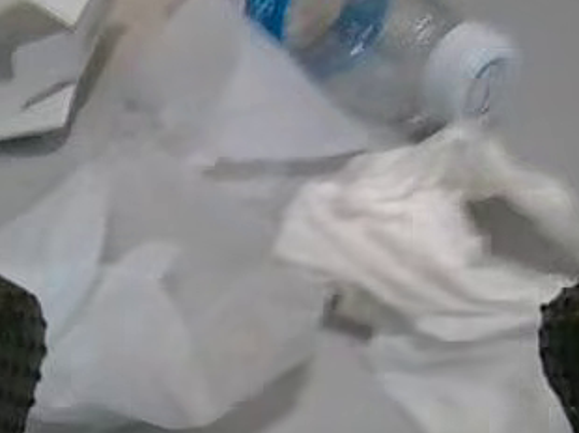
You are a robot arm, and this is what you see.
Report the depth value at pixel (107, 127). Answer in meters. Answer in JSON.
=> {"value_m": 0.233}
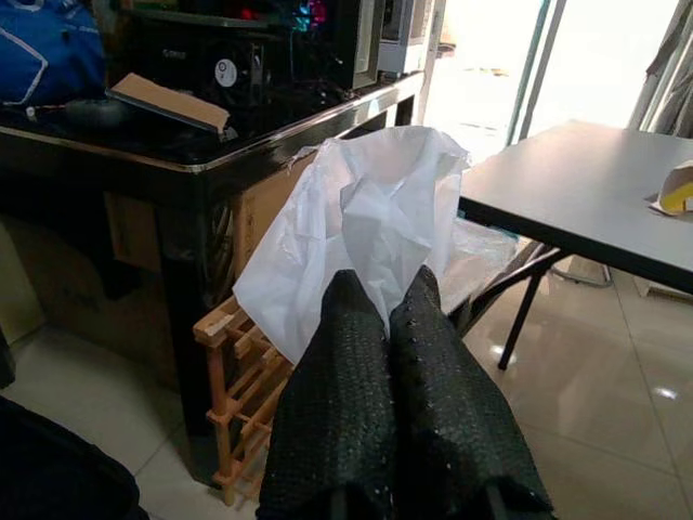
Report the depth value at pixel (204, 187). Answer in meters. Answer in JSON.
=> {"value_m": 0.556}
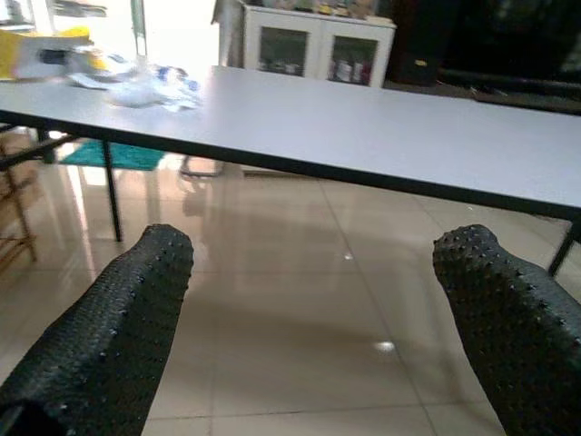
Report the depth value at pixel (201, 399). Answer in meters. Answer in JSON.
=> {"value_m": 0.879}
